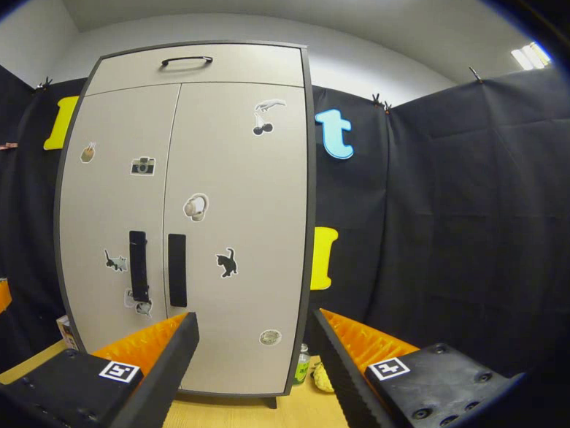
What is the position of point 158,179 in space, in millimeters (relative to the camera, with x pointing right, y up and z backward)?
(-240, 76, -399)

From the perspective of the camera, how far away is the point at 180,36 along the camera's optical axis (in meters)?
0.98

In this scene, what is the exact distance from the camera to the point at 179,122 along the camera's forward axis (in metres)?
0.39

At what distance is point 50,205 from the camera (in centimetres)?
54.4

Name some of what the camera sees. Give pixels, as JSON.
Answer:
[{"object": "bottle", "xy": [301, 364]}]

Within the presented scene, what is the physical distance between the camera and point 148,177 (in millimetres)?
400

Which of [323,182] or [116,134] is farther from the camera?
[323,182]

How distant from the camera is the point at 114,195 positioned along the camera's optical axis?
15.94 inches

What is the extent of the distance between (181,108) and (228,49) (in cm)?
21.0

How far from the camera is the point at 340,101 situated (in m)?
1.20

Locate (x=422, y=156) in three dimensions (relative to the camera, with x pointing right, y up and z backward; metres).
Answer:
(0.609, 0.274, -0.877)

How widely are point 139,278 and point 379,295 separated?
3.407 ft

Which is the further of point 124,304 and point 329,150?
point 329,150

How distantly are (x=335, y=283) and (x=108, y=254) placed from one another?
1136 mm

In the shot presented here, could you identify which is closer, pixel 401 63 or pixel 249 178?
pixel 249 178

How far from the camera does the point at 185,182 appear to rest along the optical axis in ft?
1.29

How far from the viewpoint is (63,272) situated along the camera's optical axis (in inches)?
13.23

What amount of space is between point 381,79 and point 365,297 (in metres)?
1.63
